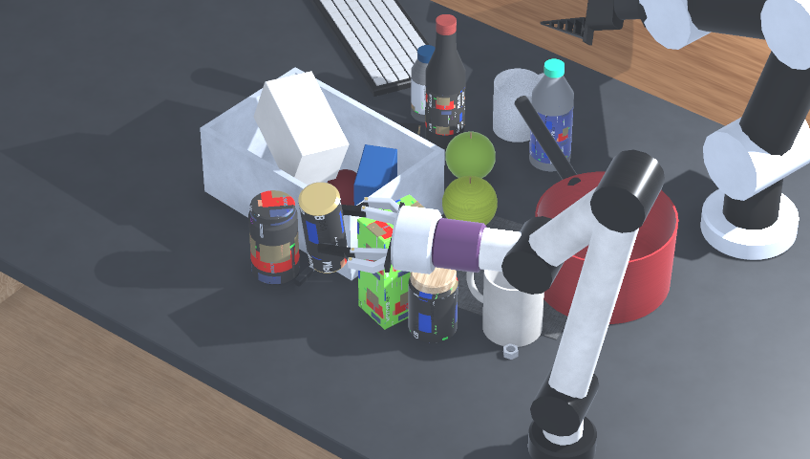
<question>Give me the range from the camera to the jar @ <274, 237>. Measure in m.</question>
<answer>3.28</answer>
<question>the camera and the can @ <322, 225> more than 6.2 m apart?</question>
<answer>No.</answer>
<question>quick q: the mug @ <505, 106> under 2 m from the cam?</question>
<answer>No.</answer>
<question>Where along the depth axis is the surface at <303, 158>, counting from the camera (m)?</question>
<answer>3.33</answer>
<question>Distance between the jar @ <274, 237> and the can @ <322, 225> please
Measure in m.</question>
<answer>0.32</answer>
